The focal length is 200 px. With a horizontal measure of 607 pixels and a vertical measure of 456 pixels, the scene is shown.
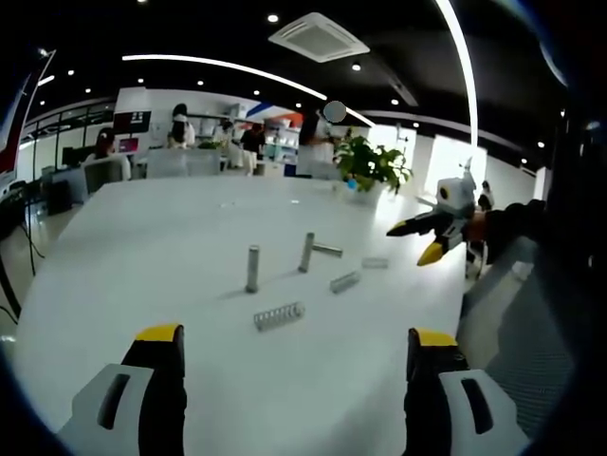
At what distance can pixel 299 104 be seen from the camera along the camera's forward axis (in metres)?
4.68

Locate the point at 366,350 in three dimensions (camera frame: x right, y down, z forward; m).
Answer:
(0.065, 0.114, 0.171)

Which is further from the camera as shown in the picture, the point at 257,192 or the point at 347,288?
the point at 257,192

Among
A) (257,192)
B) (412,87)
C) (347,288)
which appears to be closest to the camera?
(347,288)

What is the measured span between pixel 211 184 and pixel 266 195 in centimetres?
27.6

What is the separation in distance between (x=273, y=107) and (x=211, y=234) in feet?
17.48

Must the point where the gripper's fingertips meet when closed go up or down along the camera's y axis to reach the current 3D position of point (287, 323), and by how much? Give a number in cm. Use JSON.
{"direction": "down", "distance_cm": 3.1}

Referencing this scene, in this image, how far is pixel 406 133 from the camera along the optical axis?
161.26 inches

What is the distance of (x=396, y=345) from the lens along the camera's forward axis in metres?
0.18

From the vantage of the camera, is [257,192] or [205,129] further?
[205,129]

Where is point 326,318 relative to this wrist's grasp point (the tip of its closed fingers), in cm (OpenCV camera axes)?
(2.5, 3.3, 9.3)

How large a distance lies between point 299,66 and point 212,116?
2.23m

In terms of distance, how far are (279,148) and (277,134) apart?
0.32 m

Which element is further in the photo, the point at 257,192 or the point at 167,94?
the point at 167,94

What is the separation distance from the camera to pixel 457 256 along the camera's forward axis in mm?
479

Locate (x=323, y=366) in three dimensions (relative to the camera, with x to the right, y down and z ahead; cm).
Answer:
(2.0, 11.4, 15.0)

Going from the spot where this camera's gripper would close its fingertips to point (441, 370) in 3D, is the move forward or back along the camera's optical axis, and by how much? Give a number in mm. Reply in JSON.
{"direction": "back", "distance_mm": 60}

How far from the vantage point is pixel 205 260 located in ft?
0.89

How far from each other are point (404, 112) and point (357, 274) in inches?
195.91

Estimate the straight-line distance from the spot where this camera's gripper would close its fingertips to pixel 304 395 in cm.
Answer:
6.5

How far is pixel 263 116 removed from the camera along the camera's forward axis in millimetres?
4478

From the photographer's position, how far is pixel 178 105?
181.8 cm

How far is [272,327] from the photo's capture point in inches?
7.28

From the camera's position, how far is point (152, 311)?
0.516ft

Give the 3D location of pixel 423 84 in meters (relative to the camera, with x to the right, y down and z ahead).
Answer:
(2.219, -2.747, 2.359)

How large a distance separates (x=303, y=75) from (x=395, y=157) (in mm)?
3874

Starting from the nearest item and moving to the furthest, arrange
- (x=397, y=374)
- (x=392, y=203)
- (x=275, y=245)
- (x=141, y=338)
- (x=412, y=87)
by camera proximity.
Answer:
(x=141, y=338) → (x=397, y=374) → (x=275, y=245) → (x=392, y=203) → (x=412, y=87)
